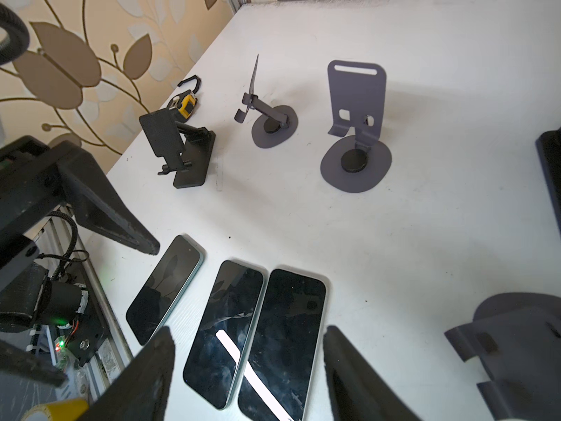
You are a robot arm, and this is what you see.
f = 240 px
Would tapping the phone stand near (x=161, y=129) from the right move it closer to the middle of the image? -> no
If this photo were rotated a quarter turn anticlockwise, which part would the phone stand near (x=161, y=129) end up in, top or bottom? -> bottom
